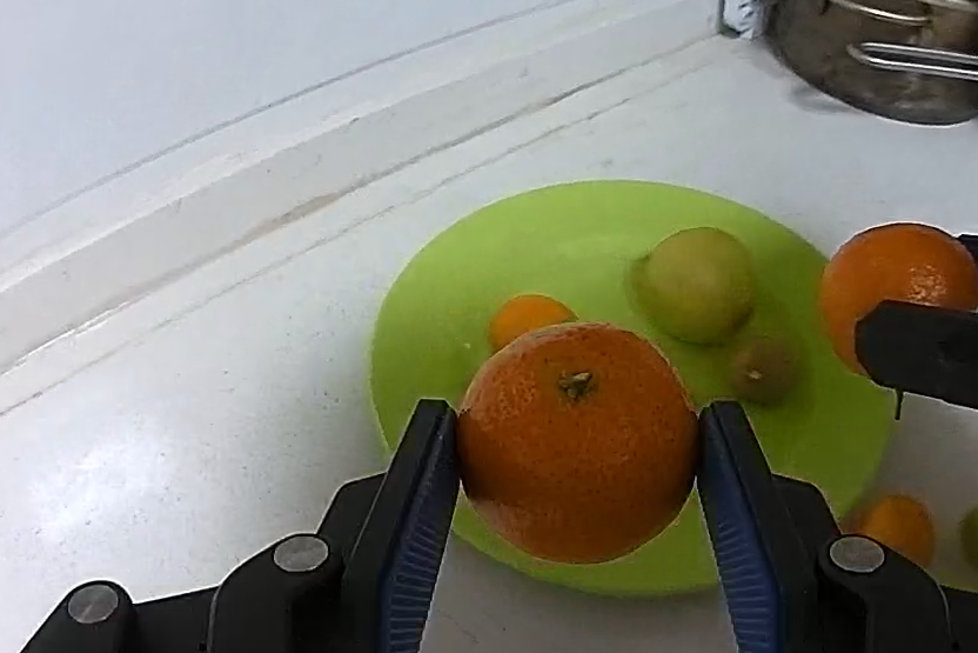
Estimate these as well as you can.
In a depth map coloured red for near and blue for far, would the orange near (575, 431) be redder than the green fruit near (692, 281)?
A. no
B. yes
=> B
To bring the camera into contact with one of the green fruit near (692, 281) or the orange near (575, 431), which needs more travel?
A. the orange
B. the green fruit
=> B
